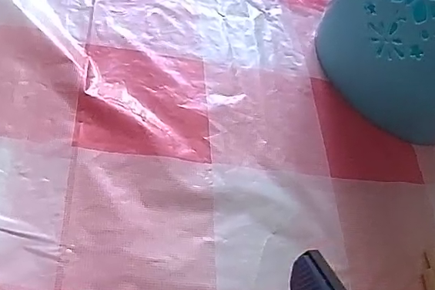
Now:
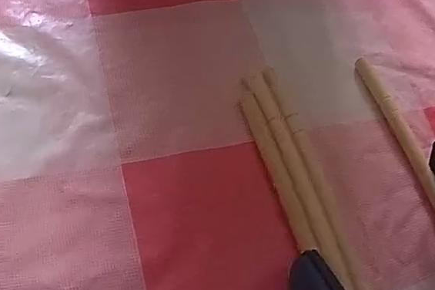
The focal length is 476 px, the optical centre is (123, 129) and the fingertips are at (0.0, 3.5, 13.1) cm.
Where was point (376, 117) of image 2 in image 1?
out of view
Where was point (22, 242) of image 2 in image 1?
out of view
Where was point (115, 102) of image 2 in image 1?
[349, 256]
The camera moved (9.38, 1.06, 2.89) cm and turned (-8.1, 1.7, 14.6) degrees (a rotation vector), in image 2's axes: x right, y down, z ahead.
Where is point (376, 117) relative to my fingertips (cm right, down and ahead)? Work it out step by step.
Match in image 1: out of view, so can't triangulate
Depth by eye: about 14.5 cm
Right of the camera: about 8.6 cm
Down from the camera: about -0.4 cm
Offset = (right, down, depth) - fingertips = (8.6, -0.4, 14.5) - (0.0, 3.5, 13.1) = (8.6, -3.9, 1.4) cm
Between the fingers? no
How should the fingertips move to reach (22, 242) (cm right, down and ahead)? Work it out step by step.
Match in image 1: out of view, so can't triangulate
Depth by eye: about 12.4 cm
Right of the camera: about -2.7 cm
Down from the camera: about 3.1 cm
Offset = (right, down, depth) - fingertips = (-2.7, 3.1, 12.4) - (0.0, 3.5, 13.1) = (-2.7, -0.4, -0.7) cm
Between the fingers? maybe
